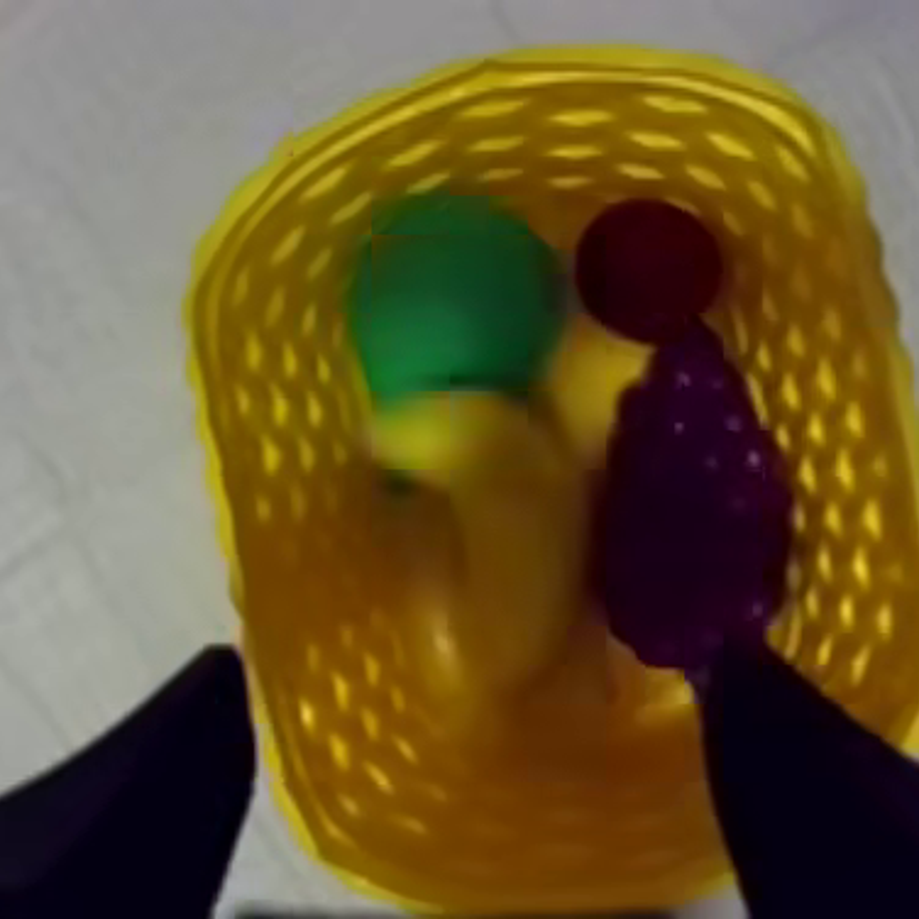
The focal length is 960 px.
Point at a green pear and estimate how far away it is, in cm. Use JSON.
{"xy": [450, 294], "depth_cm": 27.4}
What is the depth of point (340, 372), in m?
0.28
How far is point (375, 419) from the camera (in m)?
0.29
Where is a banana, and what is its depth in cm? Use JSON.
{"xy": [499, 526], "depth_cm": 28.5}
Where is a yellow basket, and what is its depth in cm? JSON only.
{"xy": [250, 441], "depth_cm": 24.0}
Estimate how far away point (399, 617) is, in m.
0.29
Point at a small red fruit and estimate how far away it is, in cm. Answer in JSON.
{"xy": [651, 257], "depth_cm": 29.7}
